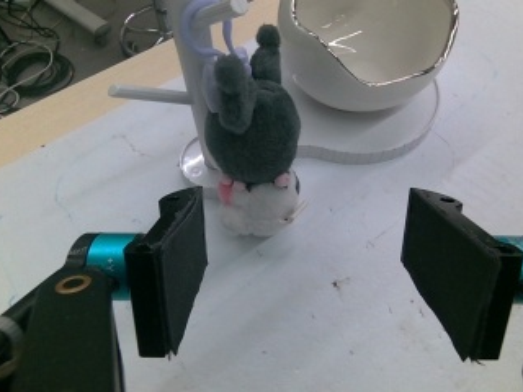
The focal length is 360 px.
1. Which is the more faraway one, the surface at <404, 178> or the grey plush toy located at <252, 140>?
surface at <404, 178>
2. For this image, determine the depth of the surface at <36, 127>. (Unit: centimetres)
34.1
3. Check whether the distance from the camera to the surface at <476, 164> exceeds 10 centimetres.
yes
4. What's the z-distance of the surface at <144, 272> from the camera? (Unit: centimetres)
7.3
